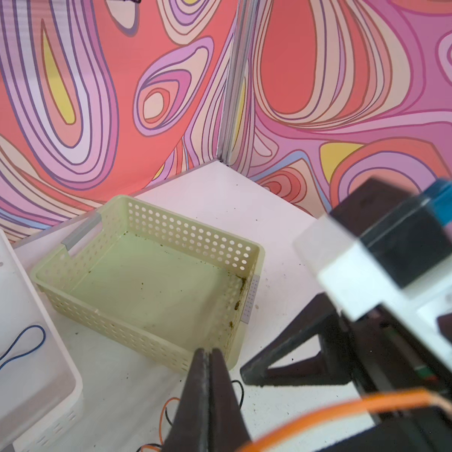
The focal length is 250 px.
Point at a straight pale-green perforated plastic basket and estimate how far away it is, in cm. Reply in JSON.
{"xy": [147, 275], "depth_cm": 45.9}
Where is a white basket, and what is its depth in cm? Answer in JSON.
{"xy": [19, 408], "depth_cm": 30.1}
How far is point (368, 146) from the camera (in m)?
0.560
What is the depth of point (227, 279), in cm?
47.5
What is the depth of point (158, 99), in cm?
59.8
